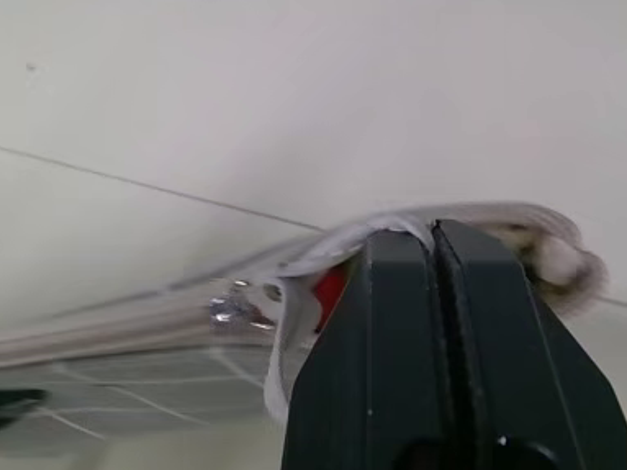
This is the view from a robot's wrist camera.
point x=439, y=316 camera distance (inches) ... 2.8
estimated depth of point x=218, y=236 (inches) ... 13.3
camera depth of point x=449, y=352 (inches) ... 2.7
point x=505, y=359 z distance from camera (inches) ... 2.5
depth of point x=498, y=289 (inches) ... 2.8
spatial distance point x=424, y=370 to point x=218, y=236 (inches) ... 11.1
